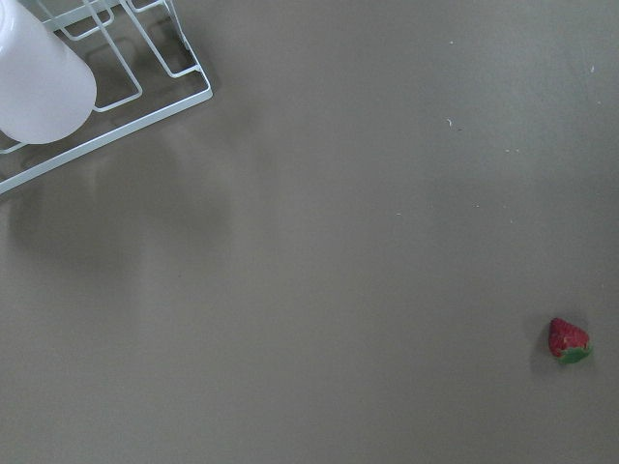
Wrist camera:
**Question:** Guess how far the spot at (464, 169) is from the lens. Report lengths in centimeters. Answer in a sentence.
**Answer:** The spot at (464, 169) sits 42.1 cm from the camera.

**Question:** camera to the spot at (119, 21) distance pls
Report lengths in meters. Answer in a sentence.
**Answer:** The spot at (119, 21) lies at roughly 0.427 m from the camera.

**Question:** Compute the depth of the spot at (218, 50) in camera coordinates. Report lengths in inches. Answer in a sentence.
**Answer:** The estimated depth of the spot at (218, 50) from the camera is 16.9 in.

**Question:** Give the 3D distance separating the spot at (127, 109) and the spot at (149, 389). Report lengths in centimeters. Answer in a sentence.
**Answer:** The estimated distance from the spot at (149, 389) to the spot at (127, 109) is 24.6 cm.

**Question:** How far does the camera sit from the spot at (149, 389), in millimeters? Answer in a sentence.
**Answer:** From the viewpoint of this photo, the spot at (149, 389) is 363 mm away.

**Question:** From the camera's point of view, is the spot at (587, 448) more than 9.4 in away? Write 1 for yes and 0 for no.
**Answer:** 1

